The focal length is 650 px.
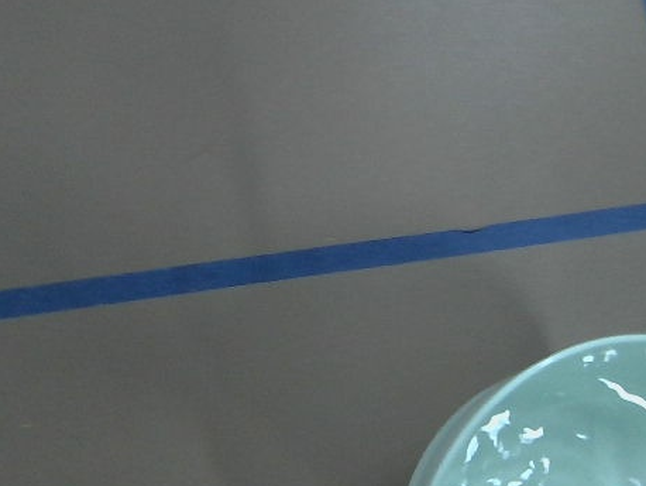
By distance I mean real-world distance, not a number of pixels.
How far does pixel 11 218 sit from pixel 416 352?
153 mm

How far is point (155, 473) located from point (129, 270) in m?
0.072

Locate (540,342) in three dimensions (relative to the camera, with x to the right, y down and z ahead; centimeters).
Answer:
(8.1, 3.7, 24.1)

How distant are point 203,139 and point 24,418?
116 mm

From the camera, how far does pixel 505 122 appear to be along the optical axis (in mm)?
249

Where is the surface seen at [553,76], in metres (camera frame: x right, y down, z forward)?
(0.090, -0.065, 0.251)

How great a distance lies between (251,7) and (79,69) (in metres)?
0.068

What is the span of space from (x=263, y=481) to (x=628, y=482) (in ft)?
0.403

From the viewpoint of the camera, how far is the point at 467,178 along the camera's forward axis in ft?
0.807

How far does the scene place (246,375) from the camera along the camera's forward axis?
0.237 meters

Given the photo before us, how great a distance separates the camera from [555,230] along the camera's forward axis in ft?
0.804

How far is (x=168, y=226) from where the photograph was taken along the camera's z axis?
0.241 m

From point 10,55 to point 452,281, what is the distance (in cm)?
18.3

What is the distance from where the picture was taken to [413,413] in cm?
23.7

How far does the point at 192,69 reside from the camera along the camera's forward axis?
0.812 feet

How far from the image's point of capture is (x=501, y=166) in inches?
9.72

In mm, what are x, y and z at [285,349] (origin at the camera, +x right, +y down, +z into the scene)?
(-13, 38, 238)

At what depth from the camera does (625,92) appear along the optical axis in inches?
9.89
